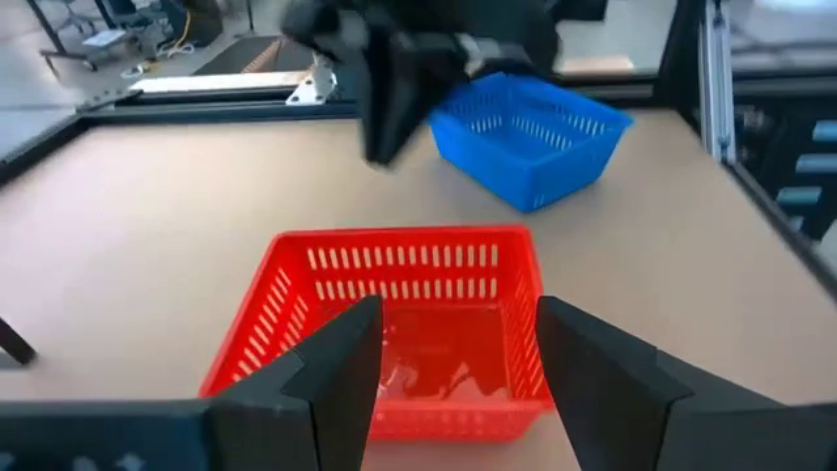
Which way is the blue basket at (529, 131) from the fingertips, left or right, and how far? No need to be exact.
right 0.10 meters
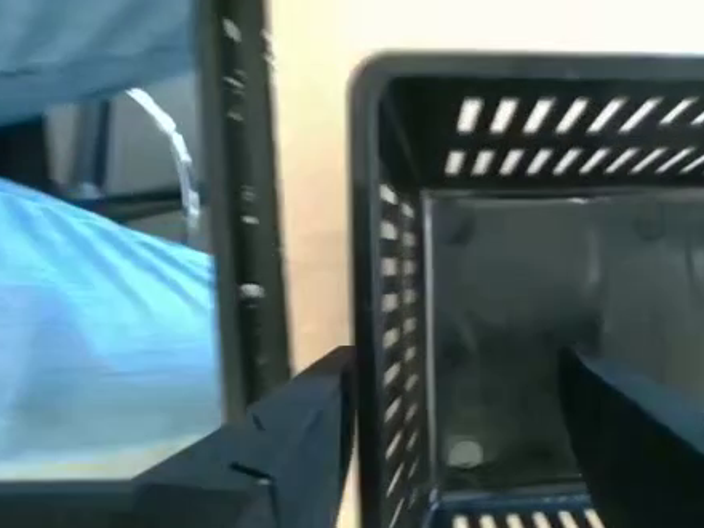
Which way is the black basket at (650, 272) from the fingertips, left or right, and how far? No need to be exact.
right 0.05 meters
